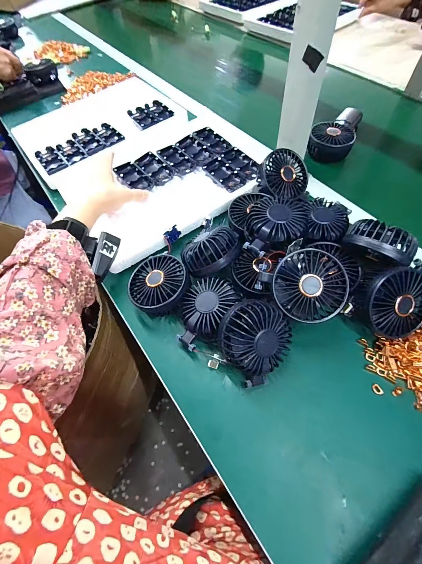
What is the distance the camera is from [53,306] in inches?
11.55

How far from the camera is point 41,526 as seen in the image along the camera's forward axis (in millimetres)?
168

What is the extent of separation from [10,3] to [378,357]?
2.27 metres

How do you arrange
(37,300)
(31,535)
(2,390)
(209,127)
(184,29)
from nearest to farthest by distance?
(31,535)
(2,390)
(37,300)
(209,127)
(184,29)

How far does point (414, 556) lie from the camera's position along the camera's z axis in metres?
0.24

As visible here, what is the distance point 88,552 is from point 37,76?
45.16 inches

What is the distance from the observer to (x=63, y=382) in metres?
0.26

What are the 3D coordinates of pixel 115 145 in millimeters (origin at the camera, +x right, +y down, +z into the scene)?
(-209, -296, 578)

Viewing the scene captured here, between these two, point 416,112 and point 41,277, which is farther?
point 416,112

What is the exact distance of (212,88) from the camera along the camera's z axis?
158.8 cm

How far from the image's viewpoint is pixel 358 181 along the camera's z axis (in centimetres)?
95.0

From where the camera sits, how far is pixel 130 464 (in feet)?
3.16

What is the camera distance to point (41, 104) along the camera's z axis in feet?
2.56

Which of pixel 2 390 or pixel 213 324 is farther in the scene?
pixel 213 324

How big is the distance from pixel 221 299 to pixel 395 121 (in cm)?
80.1

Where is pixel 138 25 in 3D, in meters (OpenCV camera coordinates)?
(-0.411, -1.453, 1.505)

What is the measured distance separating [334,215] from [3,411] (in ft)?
1.50

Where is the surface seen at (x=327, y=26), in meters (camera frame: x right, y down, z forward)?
(0.157, -0.343, 0.356)

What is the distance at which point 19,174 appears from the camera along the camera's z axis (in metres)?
0.98

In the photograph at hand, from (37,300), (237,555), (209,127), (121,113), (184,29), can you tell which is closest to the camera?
(37,300)

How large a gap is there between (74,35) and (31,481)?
150.2 cm

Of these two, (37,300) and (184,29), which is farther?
(184,29)

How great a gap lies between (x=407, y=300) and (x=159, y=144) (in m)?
0.54
